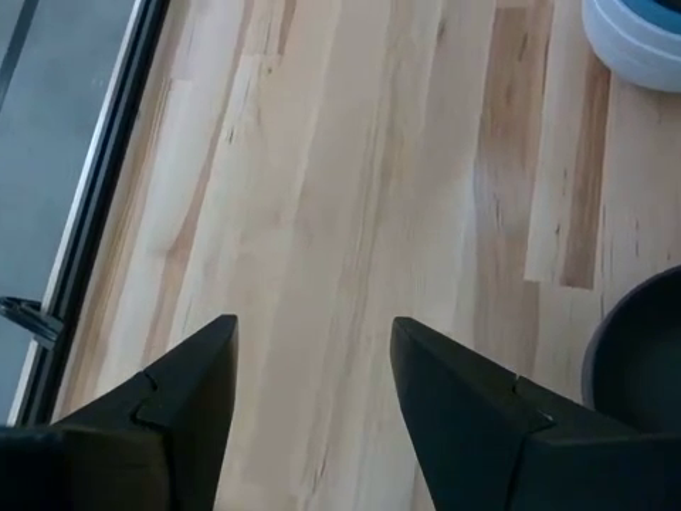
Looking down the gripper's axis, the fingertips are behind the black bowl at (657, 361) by 141 mm.
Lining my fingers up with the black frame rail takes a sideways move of 209 mm to the left.
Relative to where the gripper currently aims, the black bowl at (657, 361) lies 216 mm to the right and 95 mm down.
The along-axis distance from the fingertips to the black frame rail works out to 258 mm.
